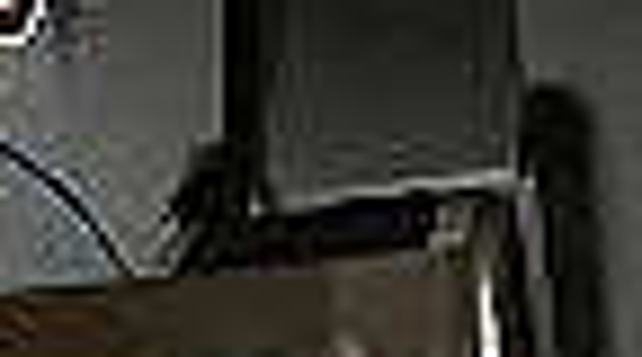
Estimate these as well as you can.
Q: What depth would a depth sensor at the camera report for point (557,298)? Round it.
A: approximately 15 inches
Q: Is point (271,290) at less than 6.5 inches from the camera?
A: no
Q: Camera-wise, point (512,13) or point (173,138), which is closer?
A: point (512,13)
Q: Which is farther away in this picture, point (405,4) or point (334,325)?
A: point (405,4)
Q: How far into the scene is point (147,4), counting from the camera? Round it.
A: approximately 22 inches
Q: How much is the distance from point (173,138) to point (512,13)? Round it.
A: approximately 9 inches
